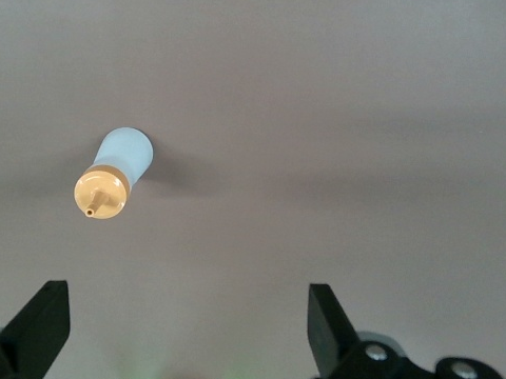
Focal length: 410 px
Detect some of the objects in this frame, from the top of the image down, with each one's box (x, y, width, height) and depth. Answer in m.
1. light blue plastic object: [93, 127, 60, 60]; 0.491 m
2. white bottle orange cap: [74, 127, 79, 92]; 0.470 m

